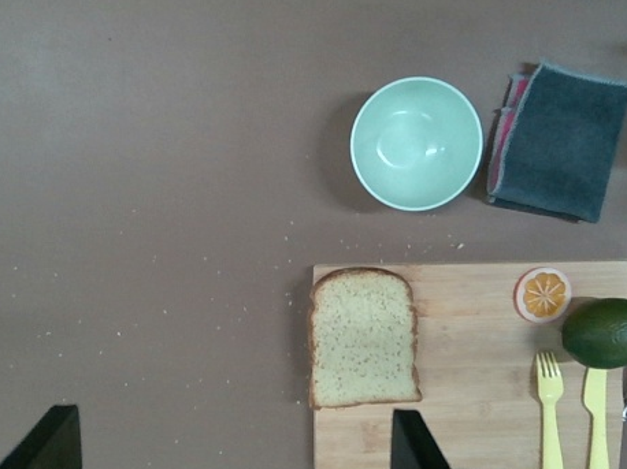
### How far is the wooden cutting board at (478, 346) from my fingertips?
About 44.4 cm from the wooden cutting board at (478, 346).

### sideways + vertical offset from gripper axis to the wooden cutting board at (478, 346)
The in-plane displacement from the gripper axis to the wooden cutting board at (478, 346) amounts to 22.4 cm to the right and 10.5 cm down.

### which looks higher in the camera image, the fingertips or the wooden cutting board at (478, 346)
In the camera image, the wooden cutting board at (478, 346) appears higher than the fingertips.

